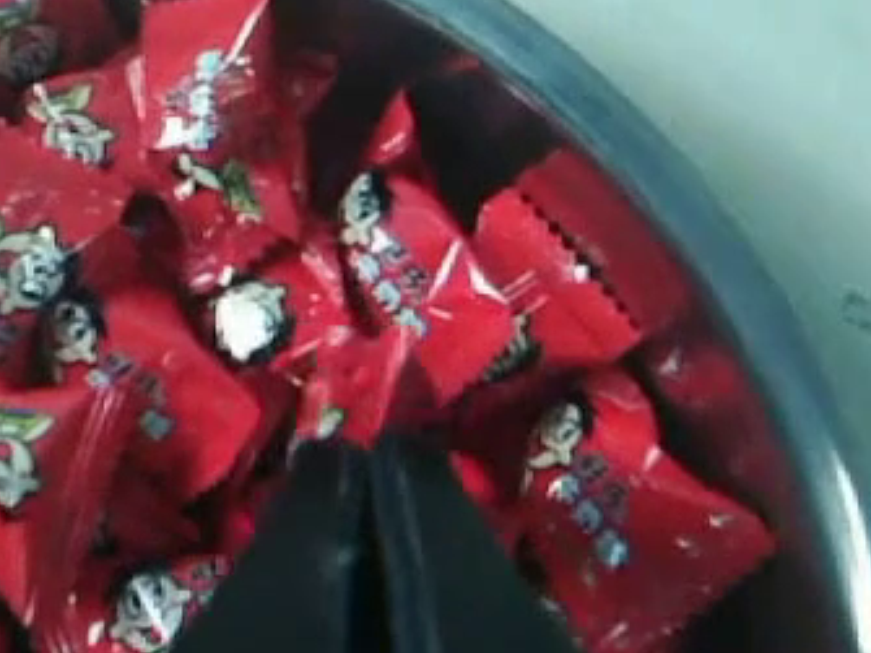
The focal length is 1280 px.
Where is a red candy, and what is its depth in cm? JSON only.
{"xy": [635, 542], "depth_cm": 16.3}
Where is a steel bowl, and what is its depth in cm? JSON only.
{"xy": [822, 620], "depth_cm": 15.0}
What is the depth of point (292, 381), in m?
0.176
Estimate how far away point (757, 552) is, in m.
0.156
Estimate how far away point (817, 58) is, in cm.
19.3
